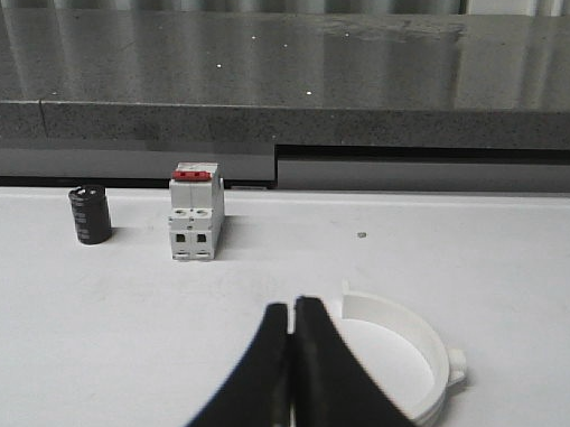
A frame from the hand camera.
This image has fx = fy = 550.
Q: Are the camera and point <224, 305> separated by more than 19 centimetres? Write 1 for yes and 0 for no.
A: 1
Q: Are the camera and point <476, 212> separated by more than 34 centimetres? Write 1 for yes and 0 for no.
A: 1
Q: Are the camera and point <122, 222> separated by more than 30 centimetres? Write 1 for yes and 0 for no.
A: 1
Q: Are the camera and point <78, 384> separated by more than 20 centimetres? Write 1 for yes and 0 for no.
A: 1
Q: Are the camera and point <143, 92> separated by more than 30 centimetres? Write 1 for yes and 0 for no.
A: 1
